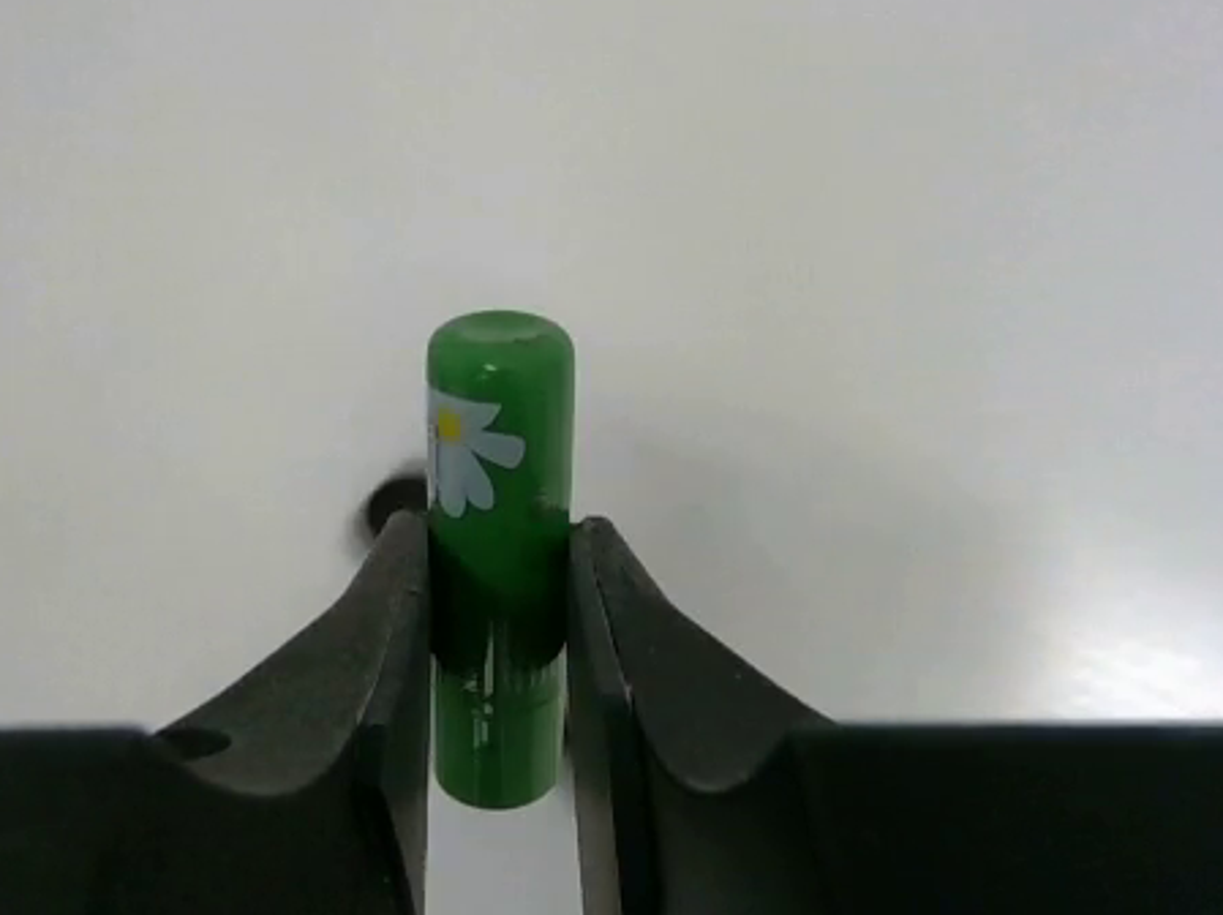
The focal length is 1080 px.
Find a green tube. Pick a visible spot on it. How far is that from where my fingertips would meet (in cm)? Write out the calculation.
Where the fingertips would meet: at (503, 539), depth ≈ 14.9 cm
Green tube: at (499, 398), depth ≈ 12.1 cm
Ahead = object depth − fingertip depth = 12.1 − 14.9 = -2.8 cm
Right of the fingertips ≈ 0.0 cm
Down from the fingertips ≈ -2.0 cm
Total distance = √(ahead² + right² + down²) = √((-2.8)² + 0.0² + (-2.0)²) = 3.4 cm
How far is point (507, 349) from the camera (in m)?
0.121
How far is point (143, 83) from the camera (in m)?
0.415
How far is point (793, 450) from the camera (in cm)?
29.9
